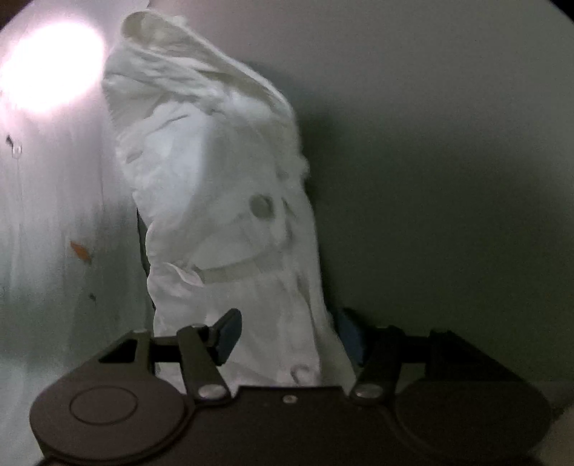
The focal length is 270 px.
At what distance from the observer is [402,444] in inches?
1.50

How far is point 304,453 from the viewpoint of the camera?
1.53 inches

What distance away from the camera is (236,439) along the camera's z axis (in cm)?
4.2

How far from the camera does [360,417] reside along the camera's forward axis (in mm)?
48

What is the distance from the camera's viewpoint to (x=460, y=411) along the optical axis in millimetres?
43

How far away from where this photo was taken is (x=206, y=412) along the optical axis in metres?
0.05

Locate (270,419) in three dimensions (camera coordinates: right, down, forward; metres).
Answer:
(-0.005, 0.035, 0.048)

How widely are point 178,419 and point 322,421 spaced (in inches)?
1.18

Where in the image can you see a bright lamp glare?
(50, 68)

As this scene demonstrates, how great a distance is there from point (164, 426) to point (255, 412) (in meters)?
0.02

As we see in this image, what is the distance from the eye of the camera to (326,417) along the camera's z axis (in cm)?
4.9

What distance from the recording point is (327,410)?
0.167 ft

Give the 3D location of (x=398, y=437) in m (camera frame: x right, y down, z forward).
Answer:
(0.021, 0.036, 0.040)
